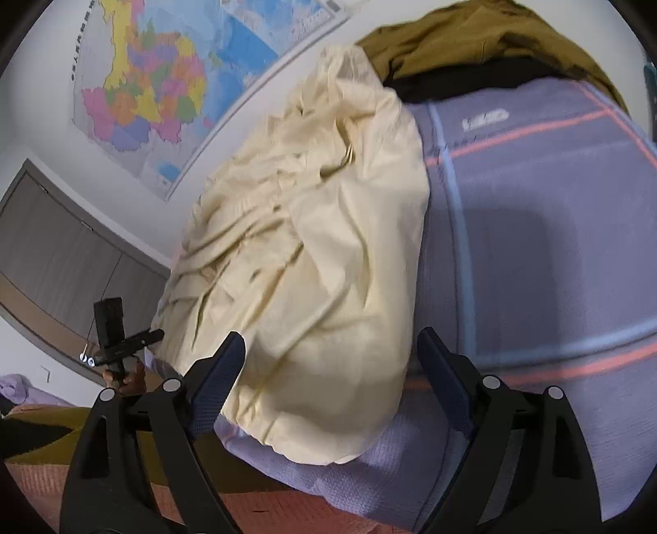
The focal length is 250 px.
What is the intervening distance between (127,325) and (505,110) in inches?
73.30

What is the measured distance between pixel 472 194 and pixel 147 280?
178.2 centimetres

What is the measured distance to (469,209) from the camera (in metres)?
0.137

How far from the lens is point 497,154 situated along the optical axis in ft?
0.447

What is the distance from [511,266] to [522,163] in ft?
0.257

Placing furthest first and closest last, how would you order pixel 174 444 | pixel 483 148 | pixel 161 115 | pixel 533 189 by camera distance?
1. pixel 161 115
2. pixel 483 148
3. pixel 533 189
4. pixel 174 444

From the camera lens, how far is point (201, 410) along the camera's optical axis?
2.65 inches

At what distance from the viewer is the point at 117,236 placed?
4.043 ft

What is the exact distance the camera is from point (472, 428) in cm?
5.6

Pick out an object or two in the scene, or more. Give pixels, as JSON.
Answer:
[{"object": "map", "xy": [164, 70]}, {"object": "olive garment", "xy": [484, 37]}]

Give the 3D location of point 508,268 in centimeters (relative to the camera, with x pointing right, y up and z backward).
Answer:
(9.1, 0.0, -10.5)

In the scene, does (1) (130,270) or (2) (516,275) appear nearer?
(2) (516,275)

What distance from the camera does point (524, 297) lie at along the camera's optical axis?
0.305 ft

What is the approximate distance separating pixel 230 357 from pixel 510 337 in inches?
4.94

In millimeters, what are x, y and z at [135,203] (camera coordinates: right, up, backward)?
(-989, 324, -982)

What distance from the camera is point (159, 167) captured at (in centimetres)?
72.0

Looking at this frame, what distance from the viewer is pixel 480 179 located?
0.458ft

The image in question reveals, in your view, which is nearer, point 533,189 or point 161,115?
point 533,189
